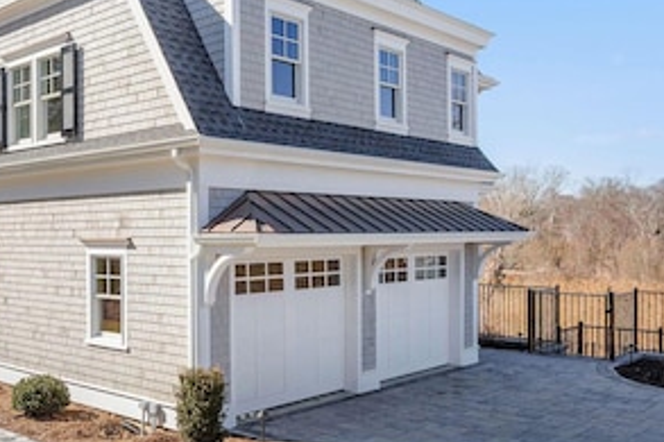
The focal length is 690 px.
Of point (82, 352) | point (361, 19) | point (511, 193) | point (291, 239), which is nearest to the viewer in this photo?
point (291, 239)

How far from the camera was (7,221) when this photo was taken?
39.8ft

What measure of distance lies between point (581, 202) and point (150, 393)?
146 feet

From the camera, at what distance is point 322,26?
1190 cm

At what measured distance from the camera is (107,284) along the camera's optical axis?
1050cm

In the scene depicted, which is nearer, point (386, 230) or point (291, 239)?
point (291, 239)

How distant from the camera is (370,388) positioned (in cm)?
1236

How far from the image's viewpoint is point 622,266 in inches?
1430

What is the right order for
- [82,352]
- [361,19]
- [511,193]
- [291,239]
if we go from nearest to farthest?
[291,239] → [82,352] → [361,19] → [511,193]

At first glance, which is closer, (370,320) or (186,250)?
(186,250)

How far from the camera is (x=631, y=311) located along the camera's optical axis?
1915 cm

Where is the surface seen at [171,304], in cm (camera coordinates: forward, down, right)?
(946, 118, -227)

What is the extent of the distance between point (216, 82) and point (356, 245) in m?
3.45

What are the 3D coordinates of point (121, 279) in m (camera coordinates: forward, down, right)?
(10.17, 0.89, -3.23)

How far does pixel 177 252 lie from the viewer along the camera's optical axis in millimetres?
9435

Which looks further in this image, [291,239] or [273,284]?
[273,284]

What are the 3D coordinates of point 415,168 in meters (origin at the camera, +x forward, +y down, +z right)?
(13.55, -0.95, 1.45)

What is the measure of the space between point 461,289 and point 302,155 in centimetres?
620

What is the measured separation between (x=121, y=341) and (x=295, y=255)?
3038 millimetres

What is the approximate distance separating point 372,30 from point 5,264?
8.06 meters

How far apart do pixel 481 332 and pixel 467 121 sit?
5.92 meters

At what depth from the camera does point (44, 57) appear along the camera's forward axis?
11.5 metres

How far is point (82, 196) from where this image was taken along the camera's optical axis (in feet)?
35.3
